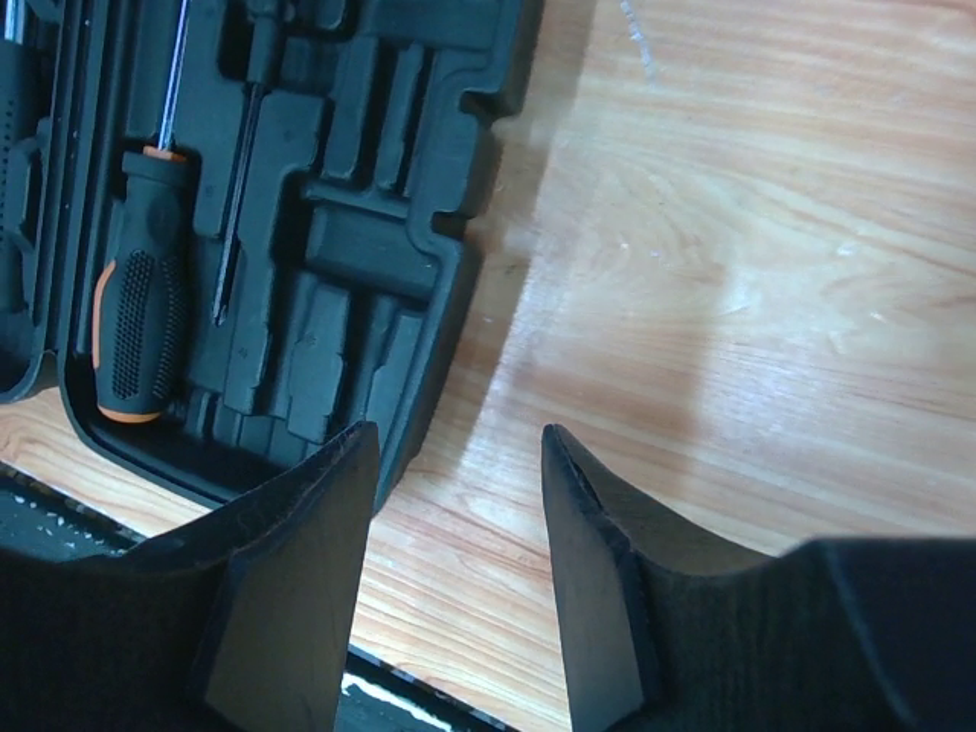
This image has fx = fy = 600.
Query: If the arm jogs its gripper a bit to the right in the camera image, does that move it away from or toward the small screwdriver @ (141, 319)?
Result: away from
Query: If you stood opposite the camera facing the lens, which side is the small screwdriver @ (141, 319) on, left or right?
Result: right
